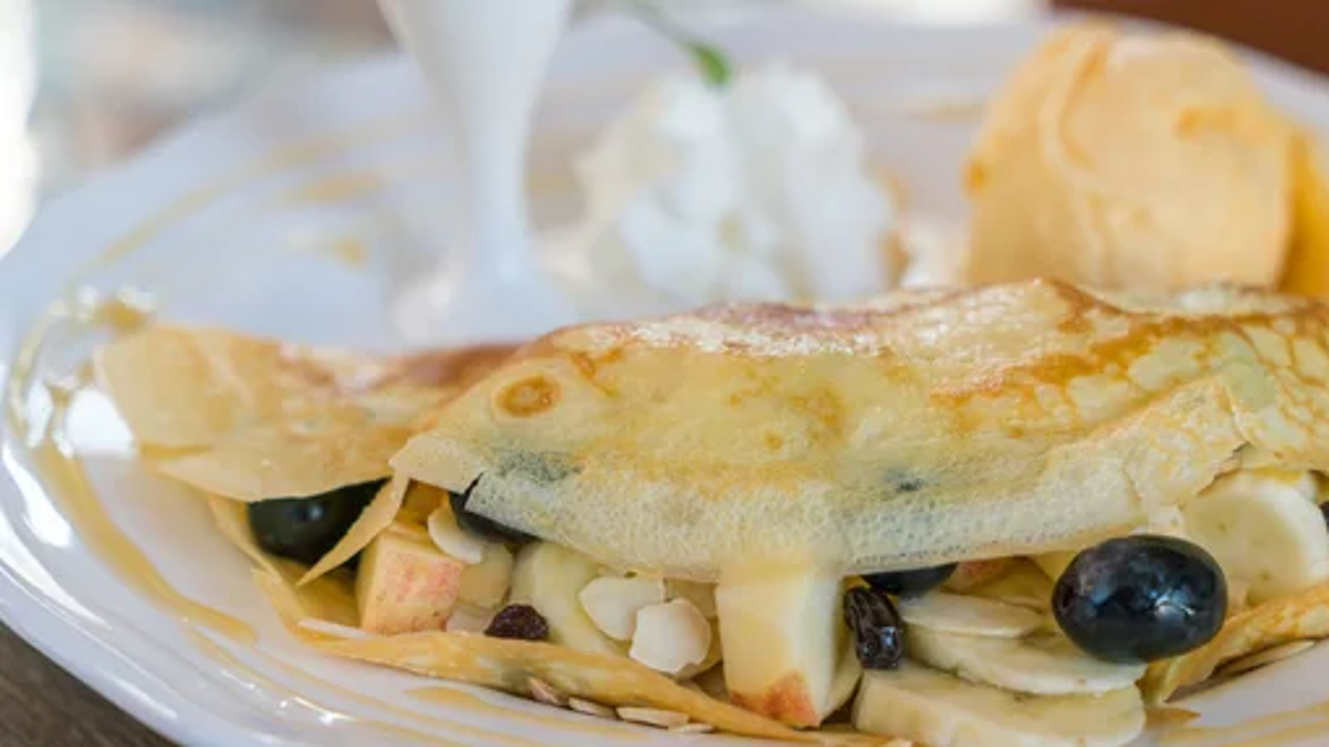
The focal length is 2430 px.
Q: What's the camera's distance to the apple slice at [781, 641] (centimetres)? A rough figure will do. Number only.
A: 30
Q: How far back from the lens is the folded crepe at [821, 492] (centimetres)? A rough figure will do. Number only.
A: 30
